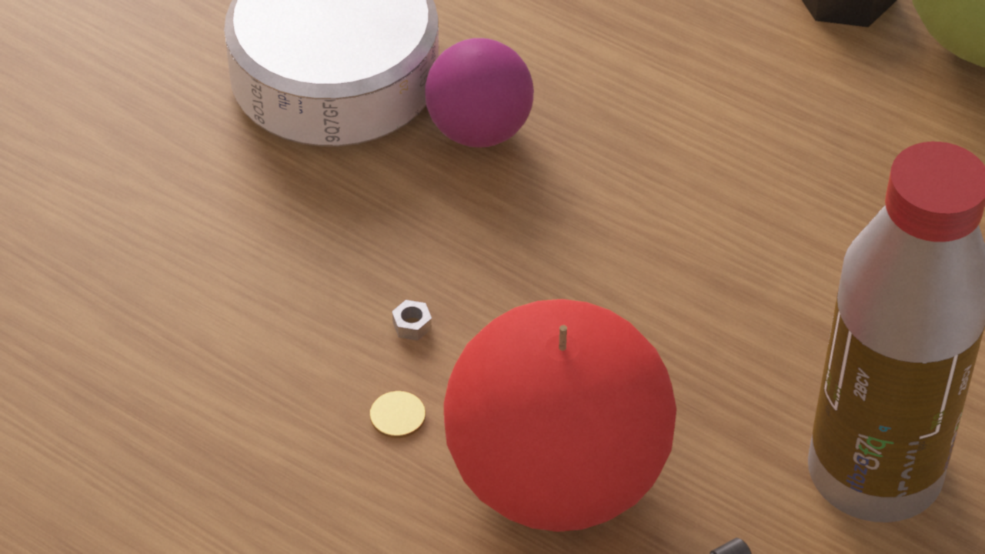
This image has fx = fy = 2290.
What's the camera's distance to the ball at (479, 92)?
Answer: 87.7 cm.
Along the optical axis, what's the offset from the bottle at (903, 339) to the can at (331, 65)?
Answer: 17.1 cm.
Would you say the point at (628, 241) is behind the point at (858, 268), depth-wise, from the camera's view?
Answer: Yes.
Please compute the straight-line distance between the bottle at (903, 339) and the can at (331, 65).
Answer: 27.6 cm.
What's the front-to-back distance from the point at (553, 376) to the point at (258, 41), relative to the camera?
Answer: 15.4 cm.
Which object has the greater depth, the point at (867, 210) or the point at (632, 416)?
Answer: The point at (867, 210).
Distance of the coin at (397, 414) from camera < 40 cm?
Answer: No.
Kindly provide the distance between the point at (362, 408) and the coin at (397, 414).
Answer: 1.4 cm.
